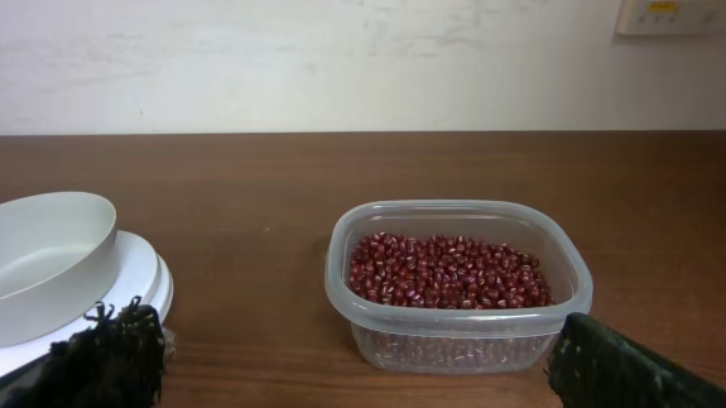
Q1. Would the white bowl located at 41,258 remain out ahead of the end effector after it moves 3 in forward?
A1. Yes.

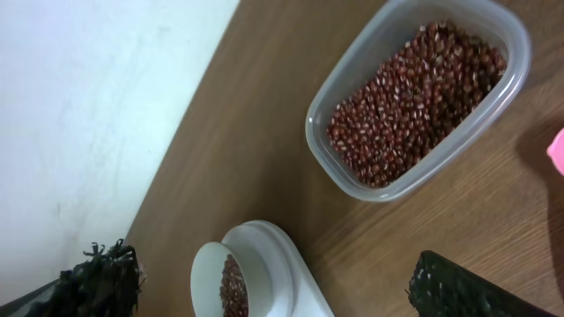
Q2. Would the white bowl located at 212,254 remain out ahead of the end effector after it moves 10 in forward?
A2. No.

